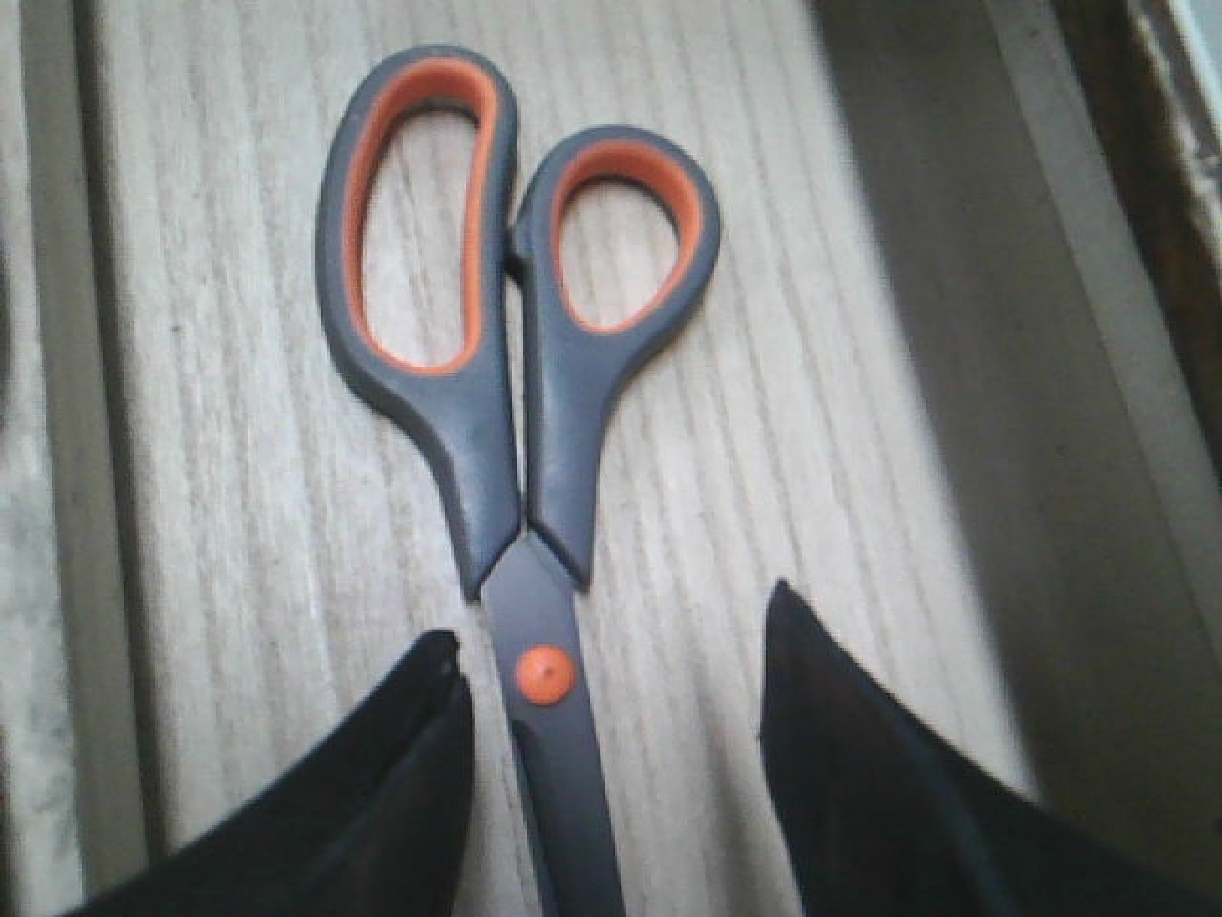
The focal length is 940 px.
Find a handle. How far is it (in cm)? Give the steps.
Position in the image: (451, 405)
Endpoints: (324, 323), (503, 321)
Size in pixels = sqrt((503 - 324)**2 + (323 - 321)**2) = 179 px
Physical size ~ 3.3 cm
Depth = focal length * physical size / size in pixels = 940 * 3.3 / 179 = 17.3 cm
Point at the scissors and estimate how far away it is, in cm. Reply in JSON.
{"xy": [524, 545], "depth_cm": 17.0}
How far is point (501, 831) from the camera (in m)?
0.160
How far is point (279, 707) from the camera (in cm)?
15.2
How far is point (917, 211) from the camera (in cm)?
23.0
